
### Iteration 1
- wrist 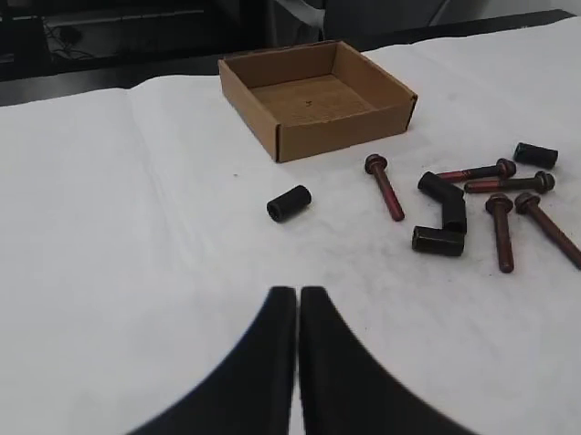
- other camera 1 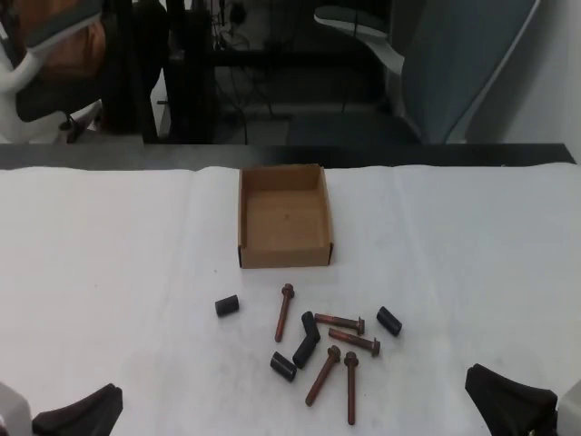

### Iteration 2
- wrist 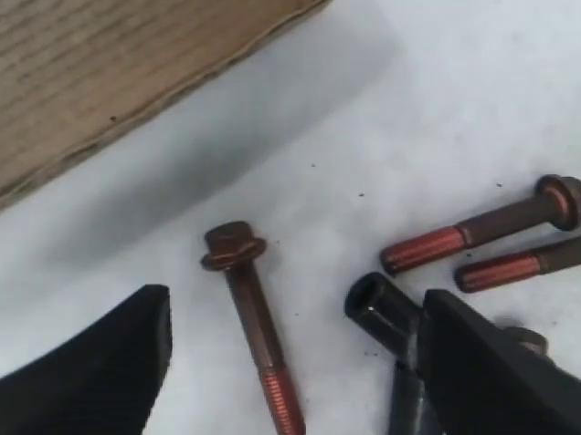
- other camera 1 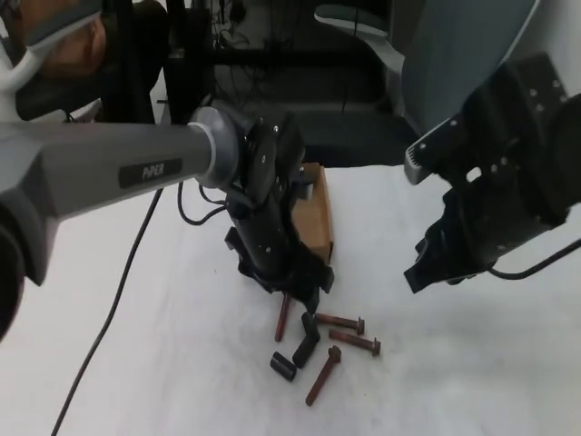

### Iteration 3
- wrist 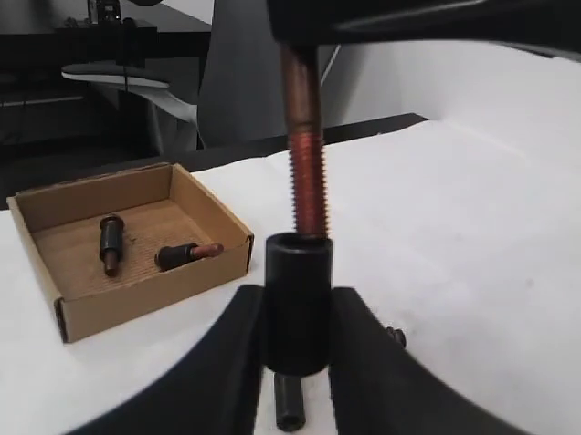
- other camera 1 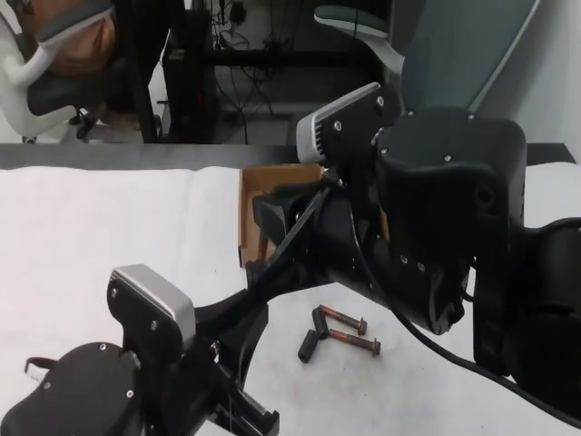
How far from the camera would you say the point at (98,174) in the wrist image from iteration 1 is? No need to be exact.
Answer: 15 inches
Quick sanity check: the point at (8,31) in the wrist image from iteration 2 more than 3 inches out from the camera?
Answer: yes
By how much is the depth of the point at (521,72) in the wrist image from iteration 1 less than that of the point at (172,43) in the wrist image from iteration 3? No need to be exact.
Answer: 26 inches
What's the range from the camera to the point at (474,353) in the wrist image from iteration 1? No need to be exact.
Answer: 11 inches
